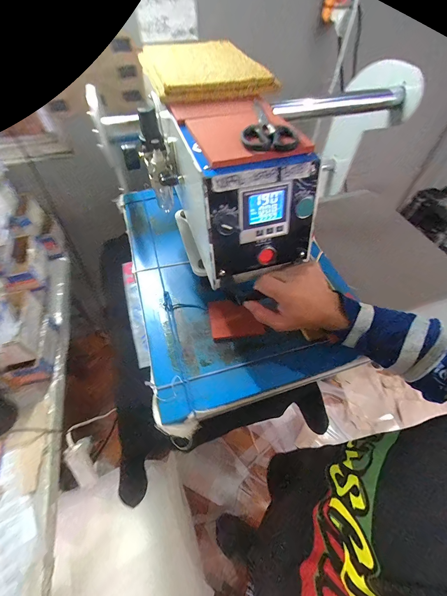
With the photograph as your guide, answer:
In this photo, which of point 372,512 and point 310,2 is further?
point 310,2

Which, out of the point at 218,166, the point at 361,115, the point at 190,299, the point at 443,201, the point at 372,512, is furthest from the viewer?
the point at 443,201

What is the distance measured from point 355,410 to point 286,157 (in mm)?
1474

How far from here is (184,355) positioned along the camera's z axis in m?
0.440

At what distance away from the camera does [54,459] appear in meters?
0.586

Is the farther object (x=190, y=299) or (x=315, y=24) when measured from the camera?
(x=315, y=24)

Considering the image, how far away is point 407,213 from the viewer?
1138mm

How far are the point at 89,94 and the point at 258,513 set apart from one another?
149.0 cm

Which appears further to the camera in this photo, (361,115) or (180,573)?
(180,573)

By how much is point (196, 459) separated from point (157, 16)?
1554mm

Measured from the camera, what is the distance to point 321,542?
0.273 metres

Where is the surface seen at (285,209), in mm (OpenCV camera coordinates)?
(82, -117, 349)

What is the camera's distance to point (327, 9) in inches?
29.93

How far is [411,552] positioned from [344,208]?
0.984 m

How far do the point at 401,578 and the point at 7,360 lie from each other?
718 mm

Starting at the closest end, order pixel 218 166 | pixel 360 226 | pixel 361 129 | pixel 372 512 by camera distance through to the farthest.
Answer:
pixel 372 512 < pixel 218 166 < pixel 361 129 < pixel 360 226

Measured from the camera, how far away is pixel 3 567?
47.7 cm

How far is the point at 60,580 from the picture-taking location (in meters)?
0.721

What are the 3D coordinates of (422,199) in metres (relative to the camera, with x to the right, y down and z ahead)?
(0.818, -0.403, 1.080)

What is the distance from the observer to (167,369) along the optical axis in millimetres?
425

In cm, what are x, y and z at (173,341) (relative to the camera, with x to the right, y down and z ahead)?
(-8.7, 7.5, 45.6)

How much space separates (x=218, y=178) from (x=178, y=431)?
34.6cm

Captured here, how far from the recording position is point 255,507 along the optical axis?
1125 millimetres
